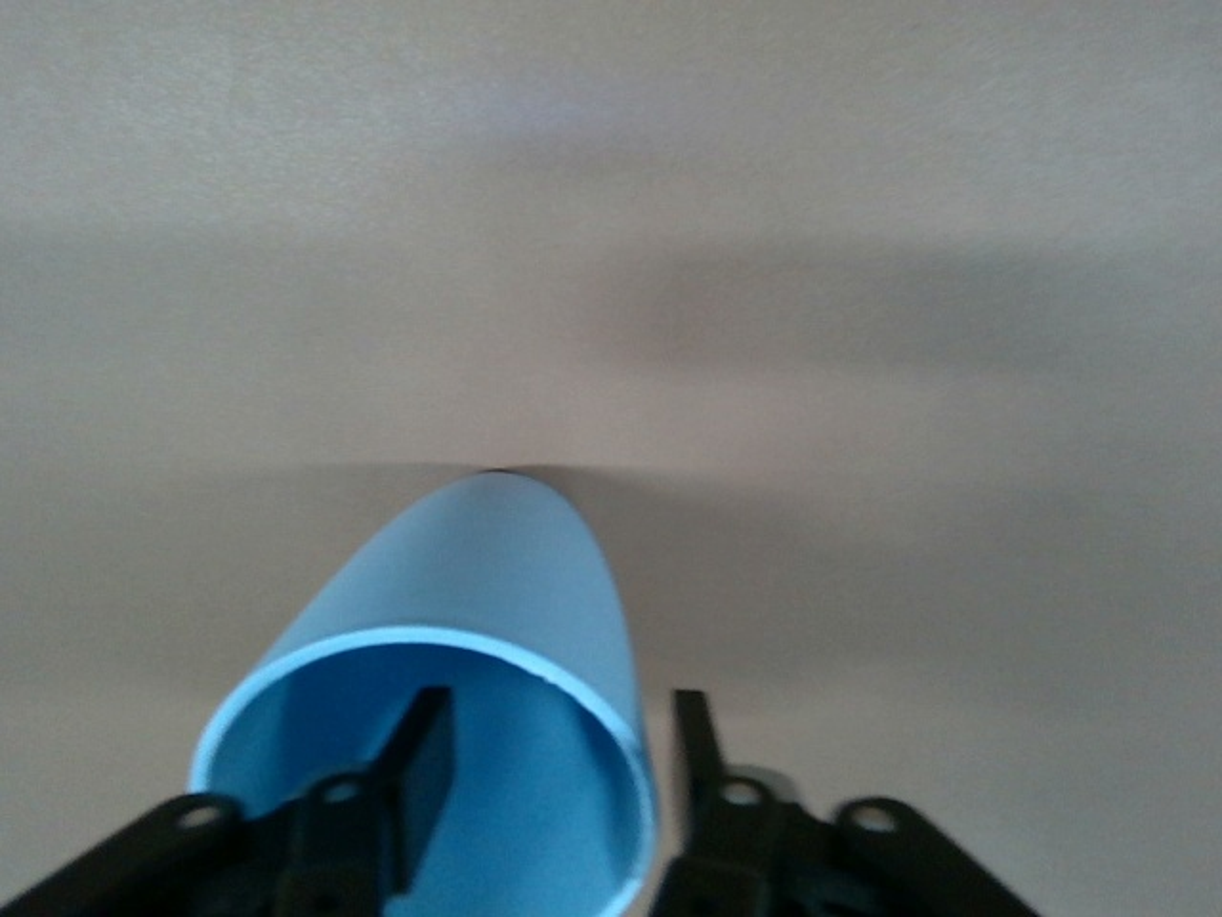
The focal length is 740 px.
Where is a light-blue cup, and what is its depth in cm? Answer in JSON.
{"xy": [482, 593], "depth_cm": 12.3}
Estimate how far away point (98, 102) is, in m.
0.182
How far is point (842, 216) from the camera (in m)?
0.191
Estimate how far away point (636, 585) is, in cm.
22.5
